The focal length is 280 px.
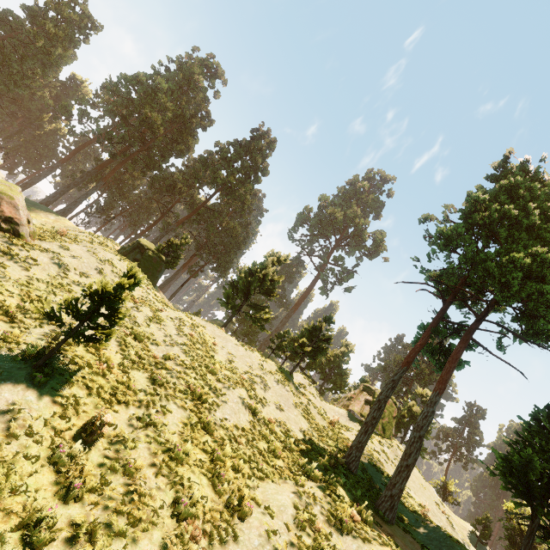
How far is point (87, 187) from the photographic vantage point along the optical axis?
49.1 m

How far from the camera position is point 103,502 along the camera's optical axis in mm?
5660

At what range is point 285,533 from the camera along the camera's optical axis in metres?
7.11

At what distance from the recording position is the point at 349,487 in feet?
35.5

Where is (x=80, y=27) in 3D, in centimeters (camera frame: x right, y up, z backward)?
(-3340, 4254, -4719)

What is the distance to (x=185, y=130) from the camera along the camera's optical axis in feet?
152

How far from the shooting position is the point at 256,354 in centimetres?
2042

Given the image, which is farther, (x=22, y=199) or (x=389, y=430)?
(x=389, y=430)

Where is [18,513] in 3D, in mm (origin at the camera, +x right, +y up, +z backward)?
(-4373, -4065, -4688)

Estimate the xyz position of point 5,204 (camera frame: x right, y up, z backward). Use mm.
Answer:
(-13731, 3613, -14016)

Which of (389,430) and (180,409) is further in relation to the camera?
(389,430)

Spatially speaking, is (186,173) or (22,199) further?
(186,173)

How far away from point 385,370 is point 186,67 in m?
65.2

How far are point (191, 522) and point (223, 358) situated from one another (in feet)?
37.4

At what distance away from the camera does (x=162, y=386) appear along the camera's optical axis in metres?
10.3

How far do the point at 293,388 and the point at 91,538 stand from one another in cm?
1604

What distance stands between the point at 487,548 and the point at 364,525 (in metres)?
35.7

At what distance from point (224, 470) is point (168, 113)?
4772 cm

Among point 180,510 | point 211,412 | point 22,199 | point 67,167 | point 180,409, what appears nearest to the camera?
point 180,510

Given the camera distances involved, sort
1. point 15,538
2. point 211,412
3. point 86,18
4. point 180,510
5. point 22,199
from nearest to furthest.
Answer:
point 15,538, point 180,510, point 211,412, point 22,199, point 86,18

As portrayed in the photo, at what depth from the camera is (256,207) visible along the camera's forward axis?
79375 mm

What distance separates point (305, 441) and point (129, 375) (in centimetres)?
956

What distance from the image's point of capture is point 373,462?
1709 cm
